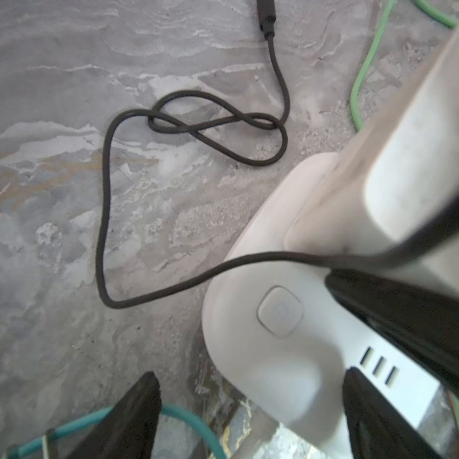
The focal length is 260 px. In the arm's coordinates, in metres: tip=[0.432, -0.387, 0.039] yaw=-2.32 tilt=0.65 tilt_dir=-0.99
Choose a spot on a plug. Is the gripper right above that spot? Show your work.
Plug: pixel (268, 18)
Spot straight below the gripper: (248, 384)
Offset right in the image ≈ 0.014 m
Offset up in the image ≈ 0.164 m
Image right, in the arm's axes = (cos(yaw), sin(yaw)) = (cos(-2.32), sin(-2.32)) = (-0.681, -0.732)
Image up, in the arm's axes = (-sin(yaw), cos(yaw)) = (0.732, -0.681)
Move = offset right * image right + offset up * image up = 0.014 * (-0.681, -0.732) + 0.164 * (0.732, -0.681) = (0.111, -0.122) m
Target = tip + move = (0.432, -0.387) + (0.111, -0.122) = (0.543, -0.509) m
Distance to move = sqrt(0.111^2 + (-0.122)^2) = 0.165 m
Lined up (within 0.02 m)? 0.165 >= 0.02, so no
